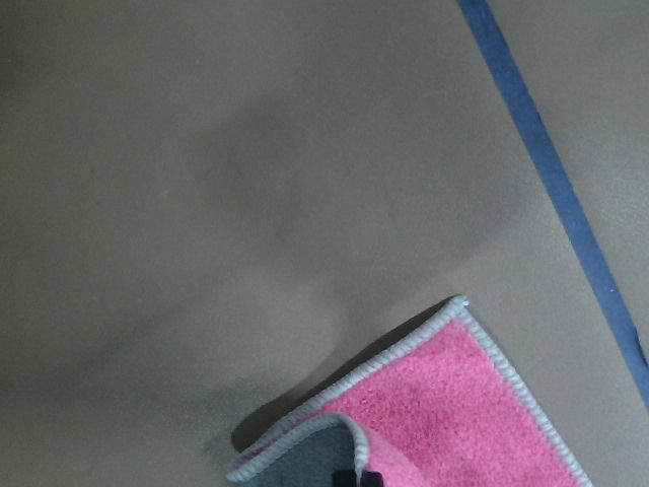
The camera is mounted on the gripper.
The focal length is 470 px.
From the camera, how far is the spot at x=542, y=240?
A. 7.7 inches
B. 16.6 inches
A
Estimate the distance that separates the spot at x=542, y=240 and the spot at x=25, y=116.
A. 14.2 inches
B. 8.2 inches
B
I need the actual distance from the spot at x=637, y=436 to the spot at x=124, y=347, not the on-screen one.
A. 2.5 inches
B. 5.9 inches
C. 3.8 inches
D. 9.0 inches
D
Where along the depth axis is the spot at x=168, y=231, counting from the camera?
A. 2.6 inches
B. 1.5 inches
C. 4.3 inches
D. 7.3 inches
D
Give me the range from the camera to the spot at x=124, y=347.
A. 7.6 inches
B. 16.3 inches
A
distance from camera to the spot at x=637, y=436?
A. 15.3 inches
B. 8.4 inches
B
Estimate how far from the lens the spot at x=446, y=423 is.
A. 1.7 inches
B. 8.0 inches
C. 0.8 inches
D. 3.7 inches
B
How far are the spot at x=168, y=231 and the spot at x=512, y=183 from each other?
A. 10.3 inches
B. 2.9 inches
C. 19.4 inches
D. 5.4 inches
D
